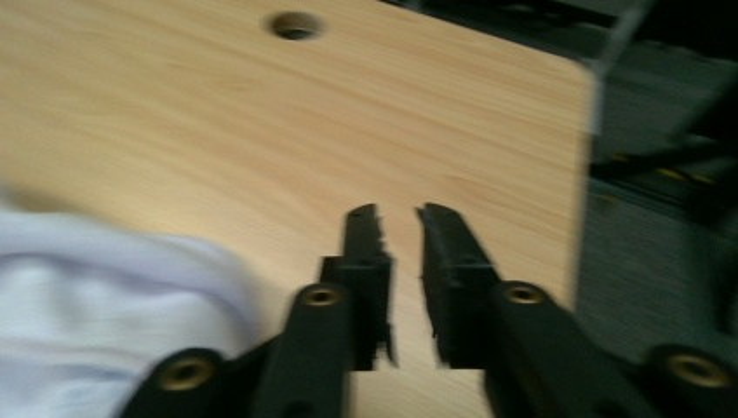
Is the spot at (519, 188) farther from the camera than the spot at (268, 269), or is it the other way around?
the spot at (519, 188)

Which lies at a shorter distance from the camera: the spot at (362, 283) or the spot at (296, 218)?
the spot at (362, 283)

Which is the closer of the two, the spot at (164, 223) or the spot at (241, 72)?
the spot at (164, 223)

camera to the spot at (554, 209) distance pls
Answer in centimeters.
around 23.4 centimeters

